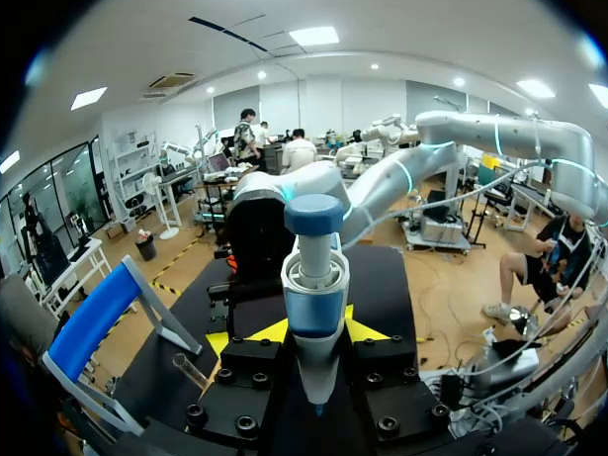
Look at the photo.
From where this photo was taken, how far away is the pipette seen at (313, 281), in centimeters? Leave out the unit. 7.3
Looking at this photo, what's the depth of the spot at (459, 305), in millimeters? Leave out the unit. 1267
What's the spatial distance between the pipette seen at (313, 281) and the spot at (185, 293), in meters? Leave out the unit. 0.671
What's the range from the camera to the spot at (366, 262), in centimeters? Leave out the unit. 68.0
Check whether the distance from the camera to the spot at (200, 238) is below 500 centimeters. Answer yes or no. yes
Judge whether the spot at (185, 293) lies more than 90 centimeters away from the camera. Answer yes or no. no
